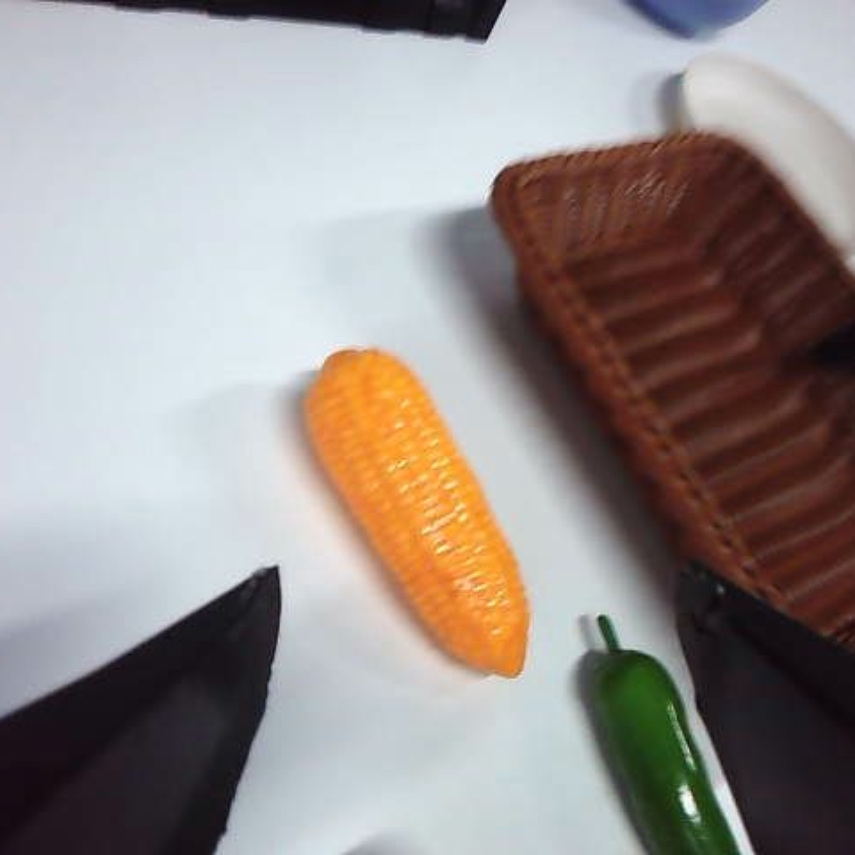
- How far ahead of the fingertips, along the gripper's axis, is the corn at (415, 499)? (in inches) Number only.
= 6.1
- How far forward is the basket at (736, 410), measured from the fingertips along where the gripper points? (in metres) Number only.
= 0.307
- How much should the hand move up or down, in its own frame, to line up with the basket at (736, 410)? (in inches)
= 2.9 down
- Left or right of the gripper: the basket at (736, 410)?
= right
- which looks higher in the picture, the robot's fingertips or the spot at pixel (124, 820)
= the robot's fingertips
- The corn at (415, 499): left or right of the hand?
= left
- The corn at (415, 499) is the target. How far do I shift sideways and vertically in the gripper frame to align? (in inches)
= 0.9 left and 2.1 down
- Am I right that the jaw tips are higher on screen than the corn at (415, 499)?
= no
